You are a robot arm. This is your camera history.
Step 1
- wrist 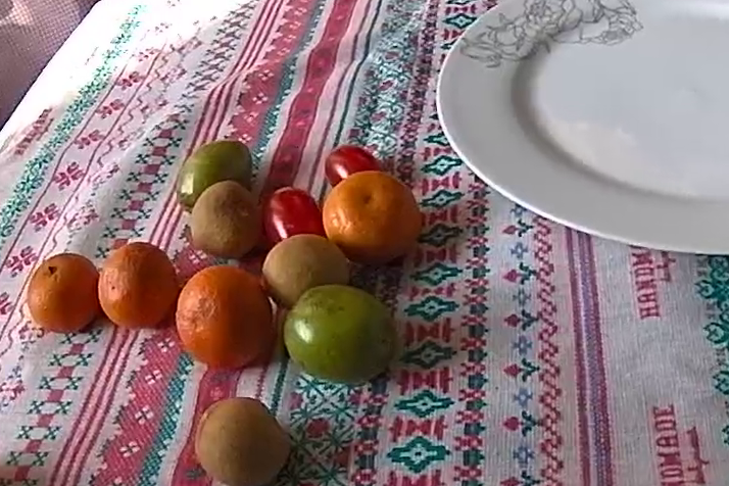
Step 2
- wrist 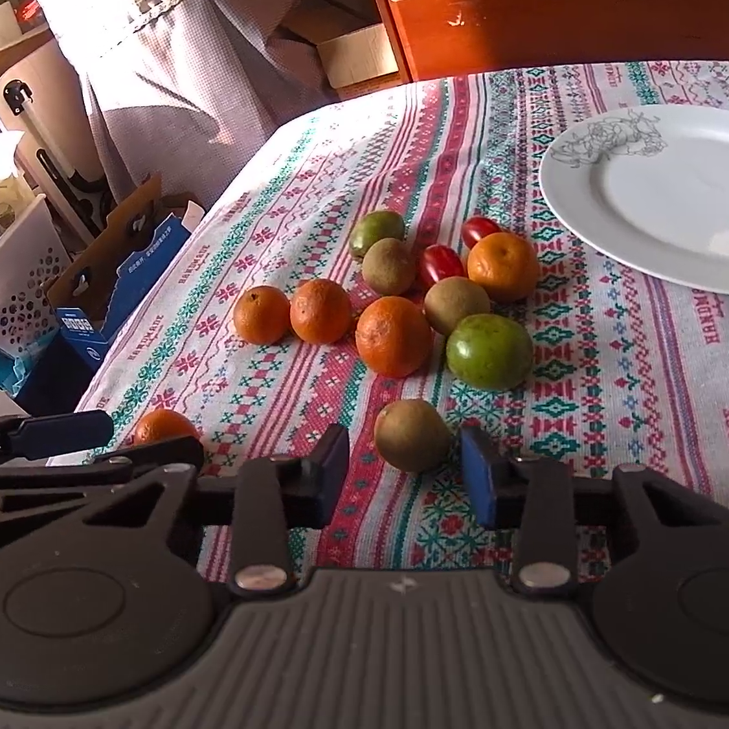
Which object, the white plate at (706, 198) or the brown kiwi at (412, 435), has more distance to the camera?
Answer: the white plate
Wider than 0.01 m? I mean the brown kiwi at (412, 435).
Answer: yes
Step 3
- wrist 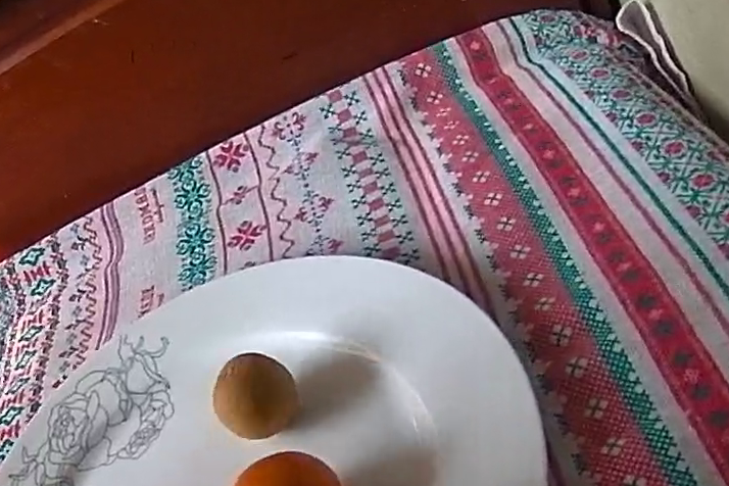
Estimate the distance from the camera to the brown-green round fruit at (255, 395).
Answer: ~0.221 m
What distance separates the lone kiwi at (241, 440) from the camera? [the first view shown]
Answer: ~0.203 m
